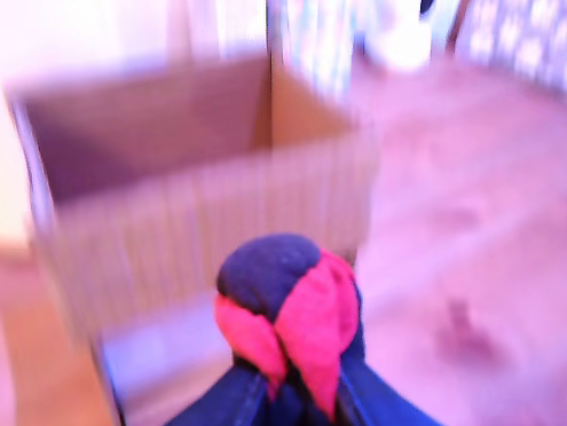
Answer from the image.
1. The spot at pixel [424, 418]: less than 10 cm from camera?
yep
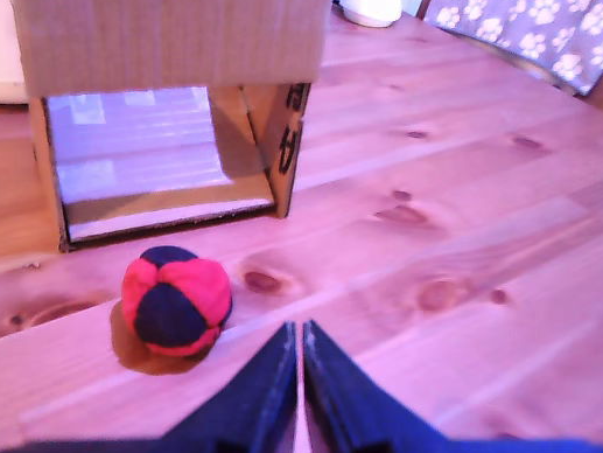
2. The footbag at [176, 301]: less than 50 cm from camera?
yep
